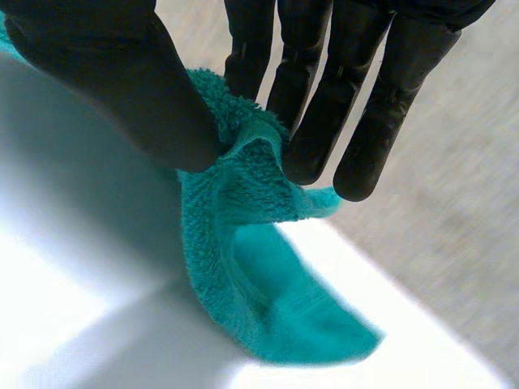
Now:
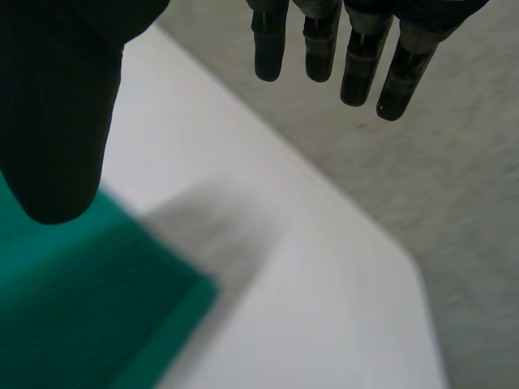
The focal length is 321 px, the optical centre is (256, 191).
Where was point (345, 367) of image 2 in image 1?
out of view
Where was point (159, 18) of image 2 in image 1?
hidden
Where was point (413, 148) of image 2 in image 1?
[497, 272]
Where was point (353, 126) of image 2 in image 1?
[432, 248]
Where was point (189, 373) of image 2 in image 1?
out of view
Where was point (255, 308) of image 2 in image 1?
out of view
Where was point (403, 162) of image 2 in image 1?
[488, 285]
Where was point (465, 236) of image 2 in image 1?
out of view
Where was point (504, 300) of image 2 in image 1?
out of view
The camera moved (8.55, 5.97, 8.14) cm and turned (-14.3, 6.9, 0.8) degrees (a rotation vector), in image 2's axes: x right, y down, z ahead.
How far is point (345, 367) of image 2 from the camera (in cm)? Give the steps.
In image 1: out of view, so can't triangulate
Depth ~ 26.6 cm
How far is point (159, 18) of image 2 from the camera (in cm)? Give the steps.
In image 1: hidden, so can't triangulate
Depth ~ 57.7 cm
